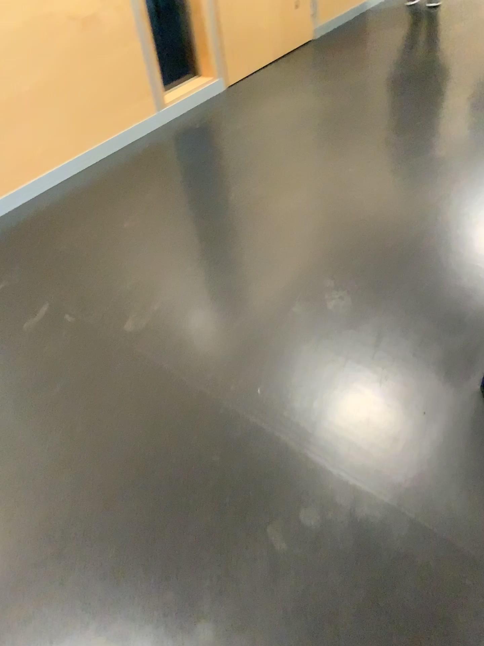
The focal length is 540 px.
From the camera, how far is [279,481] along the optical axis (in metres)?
1.41

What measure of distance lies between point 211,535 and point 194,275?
106 cm

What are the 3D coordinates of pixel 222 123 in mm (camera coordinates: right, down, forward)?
(-112, -1131, 3146)

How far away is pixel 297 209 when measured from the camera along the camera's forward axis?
93.1 inches

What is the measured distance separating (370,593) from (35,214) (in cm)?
227

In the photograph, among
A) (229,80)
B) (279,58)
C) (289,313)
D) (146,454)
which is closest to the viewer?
(146,454)

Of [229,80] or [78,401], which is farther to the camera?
[229,80]

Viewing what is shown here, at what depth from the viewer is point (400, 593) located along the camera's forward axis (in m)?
1.18

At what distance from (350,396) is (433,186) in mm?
1240

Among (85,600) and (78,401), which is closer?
(85,600)

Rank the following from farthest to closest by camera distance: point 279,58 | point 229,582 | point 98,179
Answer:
point 279,58 > point 98,179 > point 229,582

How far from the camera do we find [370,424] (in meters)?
1.51

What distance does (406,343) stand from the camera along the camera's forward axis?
1.72 m

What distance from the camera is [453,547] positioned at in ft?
4.06

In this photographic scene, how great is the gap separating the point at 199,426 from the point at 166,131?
2174 mm

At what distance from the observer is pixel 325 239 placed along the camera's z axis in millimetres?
2176

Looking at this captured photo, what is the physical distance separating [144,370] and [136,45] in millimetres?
2003

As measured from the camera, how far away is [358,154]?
2678 millimetres

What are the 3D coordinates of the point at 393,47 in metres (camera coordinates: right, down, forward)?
(1.08, -1.90, 3.79)

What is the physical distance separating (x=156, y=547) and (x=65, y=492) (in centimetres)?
32

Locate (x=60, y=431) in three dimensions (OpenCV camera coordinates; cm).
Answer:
(-55, 35, 163)

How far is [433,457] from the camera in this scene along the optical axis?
1408mm

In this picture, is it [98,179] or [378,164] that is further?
[98,179]
